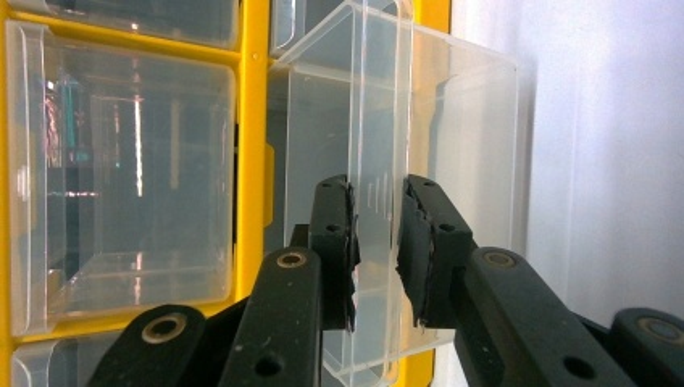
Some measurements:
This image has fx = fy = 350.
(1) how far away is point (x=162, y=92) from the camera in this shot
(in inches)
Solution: 6.2 in.
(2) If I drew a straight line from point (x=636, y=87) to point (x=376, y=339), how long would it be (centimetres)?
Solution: 13.0 cm.
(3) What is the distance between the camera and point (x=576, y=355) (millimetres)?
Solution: 49 mm.
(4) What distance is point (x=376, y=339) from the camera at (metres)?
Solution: 0.093 m.
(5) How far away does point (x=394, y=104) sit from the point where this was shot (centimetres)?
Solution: 8.7 cm.
